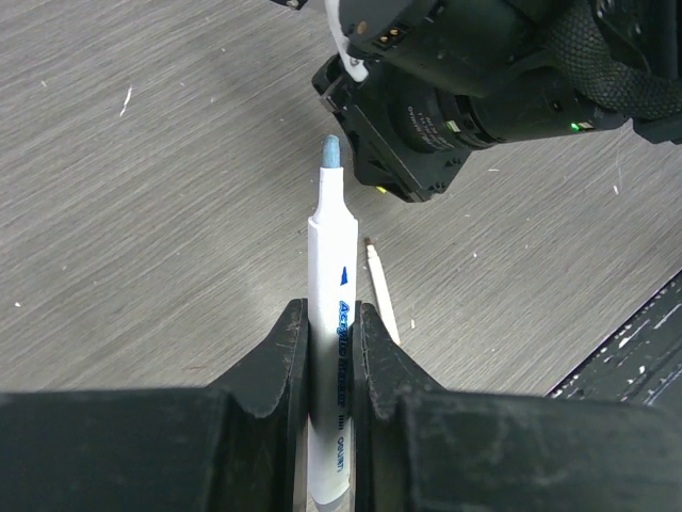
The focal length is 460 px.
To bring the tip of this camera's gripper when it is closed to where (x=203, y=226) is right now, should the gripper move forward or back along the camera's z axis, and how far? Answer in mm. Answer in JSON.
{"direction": "forward", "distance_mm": 182}

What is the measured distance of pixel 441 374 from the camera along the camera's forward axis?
1.175 ft

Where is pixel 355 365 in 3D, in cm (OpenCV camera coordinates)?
(0.3, 2.2, 9.3)

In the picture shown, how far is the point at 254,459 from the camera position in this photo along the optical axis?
5.2 cm

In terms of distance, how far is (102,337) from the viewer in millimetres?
306

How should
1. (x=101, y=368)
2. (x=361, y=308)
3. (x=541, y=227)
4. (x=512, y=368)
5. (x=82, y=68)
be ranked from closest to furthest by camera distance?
(x=361, y=308)
(x=101, y=368)
(x=82, y=68)
(x=512, y=368)
(x=541, y=227)

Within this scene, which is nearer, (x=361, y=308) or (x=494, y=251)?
(x=361, y=308)

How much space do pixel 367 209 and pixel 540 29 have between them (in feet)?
0.727

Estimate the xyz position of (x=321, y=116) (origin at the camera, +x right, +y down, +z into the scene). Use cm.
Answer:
(-1.6, -11.0, 36.4)

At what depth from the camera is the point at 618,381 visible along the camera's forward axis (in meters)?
0.393

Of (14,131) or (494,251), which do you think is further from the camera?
(494,251)

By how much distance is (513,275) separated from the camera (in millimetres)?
384

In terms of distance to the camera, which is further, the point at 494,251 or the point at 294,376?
the point at 494,251

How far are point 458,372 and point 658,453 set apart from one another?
34.7cm

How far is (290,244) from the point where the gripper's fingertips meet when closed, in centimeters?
20.0

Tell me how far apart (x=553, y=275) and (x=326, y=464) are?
32.9cm

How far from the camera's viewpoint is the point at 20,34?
1.052 feet

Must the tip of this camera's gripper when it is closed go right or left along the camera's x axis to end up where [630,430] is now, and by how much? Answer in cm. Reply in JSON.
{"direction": "right", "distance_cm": 2.5}

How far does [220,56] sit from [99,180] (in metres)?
0.131

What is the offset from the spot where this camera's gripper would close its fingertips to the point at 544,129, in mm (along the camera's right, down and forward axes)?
(87, -70, 39)

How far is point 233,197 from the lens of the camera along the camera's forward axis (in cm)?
34.0

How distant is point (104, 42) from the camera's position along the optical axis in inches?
13.12

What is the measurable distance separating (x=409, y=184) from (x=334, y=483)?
18.1 cm

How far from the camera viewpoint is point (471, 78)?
0.535ft

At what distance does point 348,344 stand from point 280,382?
3.7 cm

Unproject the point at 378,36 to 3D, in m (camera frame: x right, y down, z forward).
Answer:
(0.012, -0.069, 0.146)

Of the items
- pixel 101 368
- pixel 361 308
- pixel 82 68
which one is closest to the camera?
pixel 361 308
